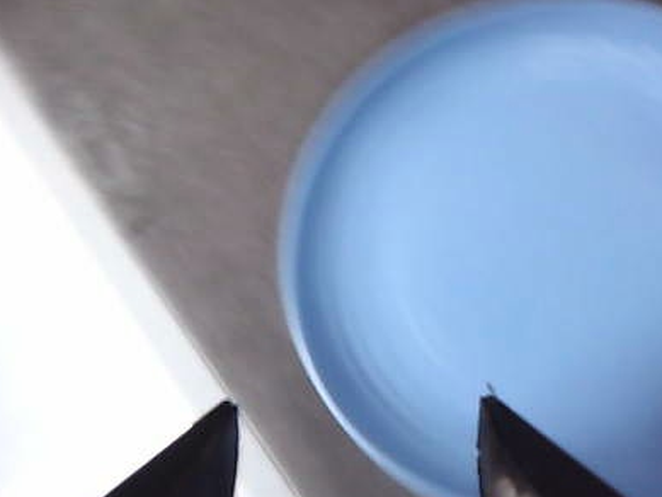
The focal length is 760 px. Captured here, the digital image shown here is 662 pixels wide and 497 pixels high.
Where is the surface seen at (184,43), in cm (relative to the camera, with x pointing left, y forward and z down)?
(6.4, 33.7, -9.0)

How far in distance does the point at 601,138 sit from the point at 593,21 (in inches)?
1.77

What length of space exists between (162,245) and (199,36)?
0.308ft

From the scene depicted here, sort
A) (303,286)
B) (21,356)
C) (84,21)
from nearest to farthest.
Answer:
(303,286)
(21,356)
(84,21)

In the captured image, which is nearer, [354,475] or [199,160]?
[354,475]

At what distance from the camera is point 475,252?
296 millimetres

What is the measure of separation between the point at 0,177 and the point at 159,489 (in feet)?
0.915

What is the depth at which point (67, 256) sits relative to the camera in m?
0.325

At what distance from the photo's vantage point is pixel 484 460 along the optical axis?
11.2 centimetres

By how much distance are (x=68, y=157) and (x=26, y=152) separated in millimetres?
20

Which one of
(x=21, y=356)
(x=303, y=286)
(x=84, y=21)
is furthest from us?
(x=84, y=21)

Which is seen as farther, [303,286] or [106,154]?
[106,154]

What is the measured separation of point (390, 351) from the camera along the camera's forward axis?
292 mm

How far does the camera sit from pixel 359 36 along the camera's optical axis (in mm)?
326

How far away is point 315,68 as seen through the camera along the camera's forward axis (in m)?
0.326

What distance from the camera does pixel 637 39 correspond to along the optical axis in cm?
29.2

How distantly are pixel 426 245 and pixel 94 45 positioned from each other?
17.4 cm

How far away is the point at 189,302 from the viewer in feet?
1.031

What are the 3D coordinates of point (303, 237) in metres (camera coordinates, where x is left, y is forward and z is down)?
(0.010, 0.290, -0.004)

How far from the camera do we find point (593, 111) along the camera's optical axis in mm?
300

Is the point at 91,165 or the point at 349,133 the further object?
the point at 91,165

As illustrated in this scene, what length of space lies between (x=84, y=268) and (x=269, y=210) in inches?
3.19

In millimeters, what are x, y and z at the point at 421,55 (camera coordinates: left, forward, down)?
(-35, 298, -76)
